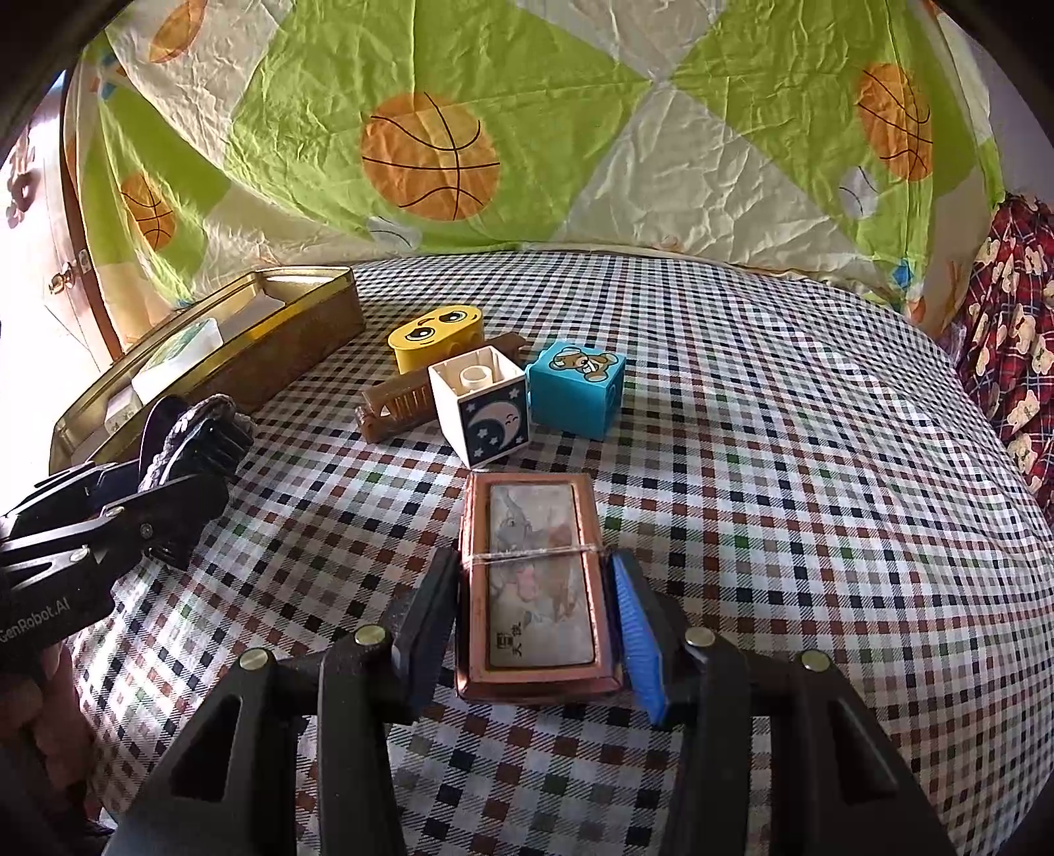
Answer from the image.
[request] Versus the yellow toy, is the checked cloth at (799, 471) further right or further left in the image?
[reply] right
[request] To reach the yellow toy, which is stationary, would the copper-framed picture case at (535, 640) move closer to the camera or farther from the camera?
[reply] farther
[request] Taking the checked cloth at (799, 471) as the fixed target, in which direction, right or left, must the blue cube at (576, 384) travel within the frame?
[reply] right
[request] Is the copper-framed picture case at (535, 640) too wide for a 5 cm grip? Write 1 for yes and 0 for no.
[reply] 0
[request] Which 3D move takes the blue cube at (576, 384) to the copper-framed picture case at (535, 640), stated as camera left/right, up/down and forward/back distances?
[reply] 1.8 cm left, 7.7 cm down, 7.9 cm back
